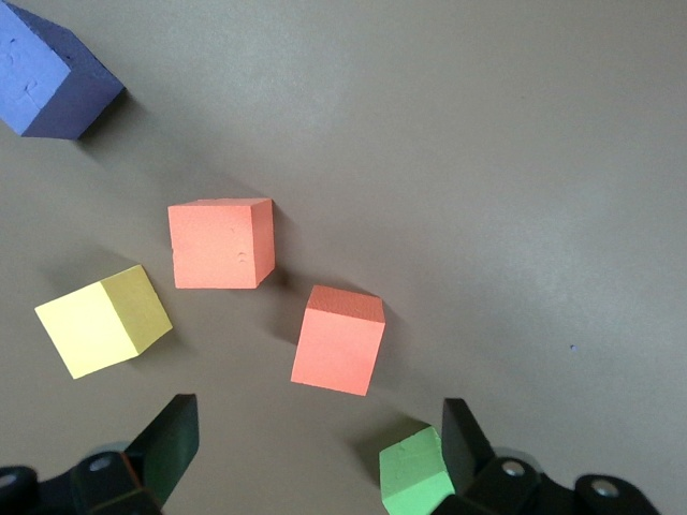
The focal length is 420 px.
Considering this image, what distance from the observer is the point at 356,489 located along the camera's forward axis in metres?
0.409

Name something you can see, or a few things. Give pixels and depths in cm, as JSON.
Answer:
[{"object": "green block", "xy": [412, 482], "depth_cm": 33.9}, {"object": "purple block", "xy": [42, 71], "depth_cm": 27.3}, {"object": "yellow block", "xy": [103, 320], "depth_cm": 31.3}]

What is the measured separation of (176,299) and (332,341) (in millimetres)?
155

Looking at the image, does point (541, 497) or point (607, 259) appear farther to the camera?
point (607, 259)

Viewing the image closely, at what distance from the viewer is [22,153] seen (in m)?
0.345

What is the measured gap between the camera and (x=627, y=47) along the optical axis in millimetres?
310

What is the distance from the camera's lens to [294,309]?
36.8 cm

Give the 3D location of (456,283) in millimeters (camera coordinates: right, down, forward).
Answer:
(94, 19, 357)

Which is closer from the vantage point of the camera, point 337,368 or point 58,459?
point 337,368

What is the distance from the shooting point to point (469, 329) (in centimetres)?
36.7

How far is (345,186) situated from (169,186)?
147 millimetres

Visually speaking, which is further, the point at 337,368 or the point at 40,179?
the point at 40,179

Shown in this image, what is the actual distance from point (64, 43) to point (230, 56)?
11.4 centimetres

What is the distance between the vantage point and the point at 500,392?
14.93 inches

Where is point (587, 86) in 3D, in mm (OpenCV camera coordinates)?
(185, -135, 317)

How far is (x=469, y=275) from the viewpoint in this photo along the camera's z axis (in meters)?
0.355

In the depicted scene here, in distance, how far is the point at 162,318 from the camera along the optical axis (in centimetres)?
36.5

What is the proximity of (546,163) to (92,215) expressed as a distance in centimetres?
38.1
